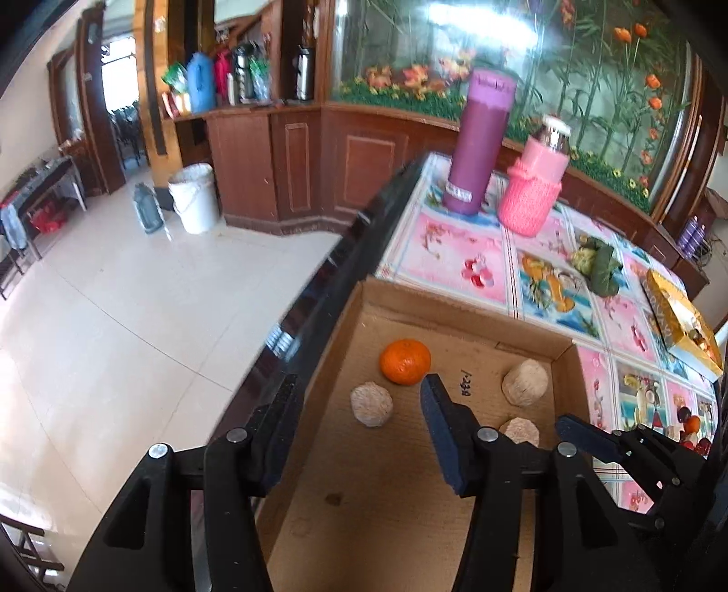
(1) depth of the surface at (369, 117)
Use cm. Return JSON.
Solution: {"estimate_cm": 103.6}
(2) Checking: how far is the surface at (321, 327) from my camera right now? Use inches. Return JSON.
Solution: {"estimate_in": 9.4}
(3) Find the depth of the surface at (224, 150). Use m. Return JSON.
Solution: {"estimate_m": 1.169}
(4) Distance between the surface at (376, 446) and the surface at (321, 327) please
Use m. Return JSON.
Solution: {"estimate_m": 0.111}
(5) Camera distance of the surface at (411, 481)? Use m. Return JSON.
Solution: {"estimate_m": 0.156}
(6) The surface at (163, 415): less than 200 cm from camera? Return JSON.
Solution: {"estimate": true}
